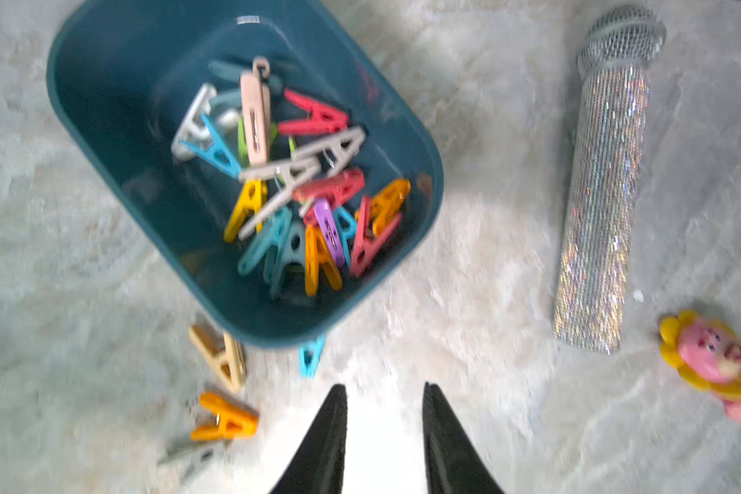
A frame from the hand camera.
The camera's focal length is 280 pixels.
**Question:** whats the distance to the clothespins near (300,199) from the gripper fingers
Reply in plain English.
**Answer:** The distance from the fingertips to the clothespins near (300,199) is 146 mm.

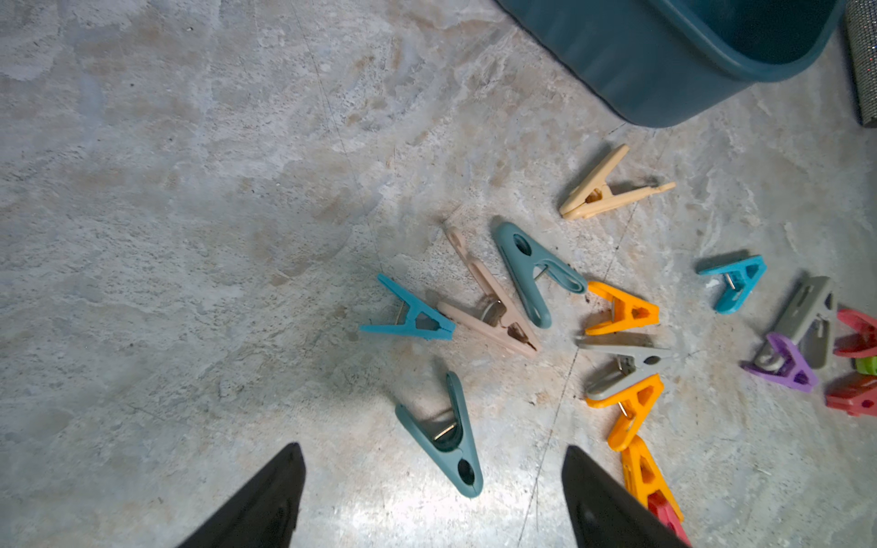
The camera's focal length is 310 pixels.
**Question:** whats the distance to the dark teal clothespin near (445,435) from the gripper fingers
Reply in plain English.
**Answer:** The distance from the fingertips to the dark teal clothespin near (445,435) is 69 mm.

